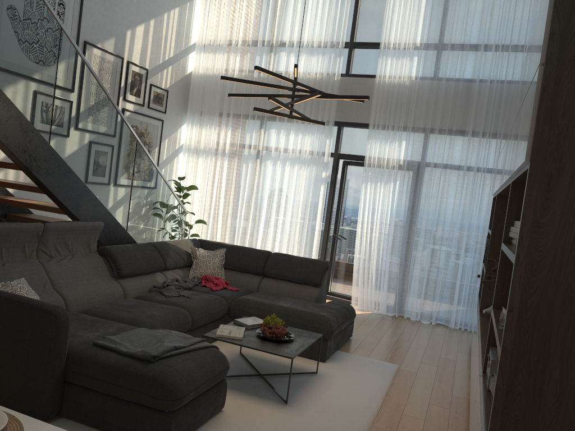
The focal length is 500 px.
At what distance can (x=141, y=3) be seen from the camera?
250 inches

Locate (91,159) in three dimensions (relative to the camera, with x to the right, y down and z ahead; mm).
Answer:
(-1701, -486, 4328)

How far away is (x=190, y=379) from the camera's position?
2731 millimetres

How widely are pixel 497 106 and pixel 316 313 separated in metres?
3.59

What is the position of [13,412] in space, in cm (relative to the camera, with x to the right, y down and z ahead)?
(-65, 47, 119)

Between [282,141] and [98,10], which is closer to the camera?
[98,10]

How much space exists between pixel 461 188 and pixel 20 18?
4949mm

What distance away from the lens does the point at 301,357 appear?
4382 mm

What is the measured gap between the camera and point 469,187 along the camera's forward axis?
6.10 meters

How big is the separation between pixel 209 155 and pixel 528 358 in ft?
19.8

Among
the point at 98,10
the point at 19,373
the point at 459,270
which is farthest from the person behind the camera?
the point at 459,270

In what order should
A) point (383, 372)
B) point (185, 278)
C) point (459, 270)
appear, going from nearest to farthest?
point (383, 372), point (185, 278), point (459, 270)

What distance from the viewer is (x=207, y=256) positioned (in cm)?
533

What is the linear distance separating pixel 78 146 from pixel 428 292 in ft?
14.4

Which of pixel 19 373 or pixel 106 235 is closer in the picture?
pixel 19 373

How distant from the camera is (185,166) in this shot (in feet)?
24.8

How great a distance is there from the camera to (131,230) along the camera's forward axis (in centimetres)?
496

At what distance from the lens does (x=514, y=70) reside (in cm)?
596

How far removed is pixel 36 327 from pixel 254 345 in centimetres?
141

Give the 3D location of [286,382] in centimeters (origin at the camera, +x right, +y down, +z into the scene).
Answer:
(-1, 127, 377)

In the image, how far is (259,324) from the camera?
157 inches

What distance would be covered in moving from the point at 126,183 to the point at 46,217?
0.98m
